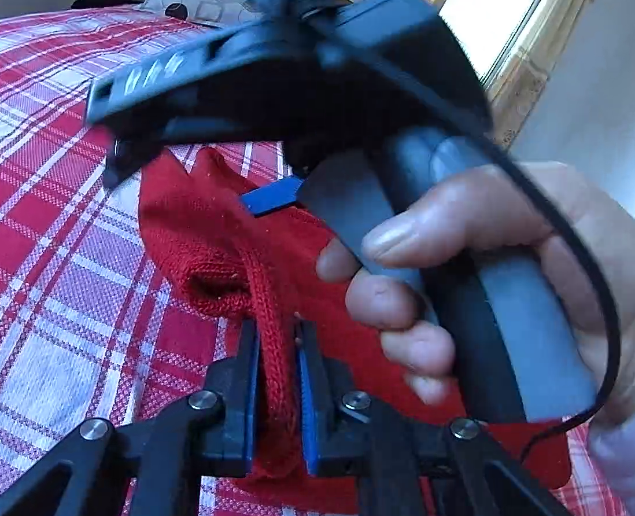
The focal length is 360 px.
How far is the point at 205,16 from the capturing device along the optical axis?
96.2 centimetres

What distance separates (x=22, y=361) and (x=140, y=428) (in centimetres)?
10.7

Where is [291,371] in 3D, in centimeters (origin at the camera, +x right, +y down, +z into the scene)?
(-0.7, 3.3, 10.2)

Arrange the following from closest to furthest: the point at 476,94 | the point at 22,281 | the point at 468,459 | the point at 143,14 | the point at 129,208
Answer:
1. the point at 468,459
2. the point at 476,94
3. the point at 22,281
4. the point at 129,208
5. the point at 143,14

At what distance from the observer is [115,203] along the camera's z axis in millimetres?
229

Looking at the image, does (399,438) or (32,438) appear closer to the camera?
(399,438)

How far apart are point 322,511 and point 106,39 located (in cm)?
75.4

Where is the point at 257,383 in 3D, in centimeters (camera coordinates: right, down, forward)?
(-1.6, 3.5, 9.3)

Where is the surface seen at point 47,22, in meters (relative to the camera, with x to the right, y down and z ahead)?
(-0.514, -0.462, 0.427)

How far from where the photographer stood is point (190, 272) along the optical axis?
5.35 inches

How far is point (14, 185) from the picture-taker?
0.18 meters

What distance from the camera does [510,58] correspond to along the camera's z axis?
57.25 inches

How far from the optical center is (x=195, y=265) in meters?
0.14

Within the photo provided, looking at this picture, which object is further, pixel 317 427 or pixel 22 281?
pixel 22 281

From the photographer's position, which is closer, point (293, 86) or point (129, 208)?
point (293, 86)

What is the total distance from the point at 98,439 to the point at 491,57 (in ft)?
7.16

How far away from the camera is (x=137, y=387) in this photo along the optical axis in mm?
150

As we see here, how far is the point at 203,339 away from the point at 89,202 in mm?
132

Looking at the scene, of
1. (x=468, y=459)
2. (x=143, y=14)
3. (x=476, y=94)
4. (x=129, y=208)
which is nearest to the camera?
(x=468, y=459)

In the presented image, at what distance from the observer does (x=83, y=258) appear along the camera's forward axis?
0.18 metres

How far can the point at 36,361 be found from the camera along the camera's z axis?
124 mm

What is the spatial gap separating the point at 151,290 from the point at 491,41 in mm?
2108

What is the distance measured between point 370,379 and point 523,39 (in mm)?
1998
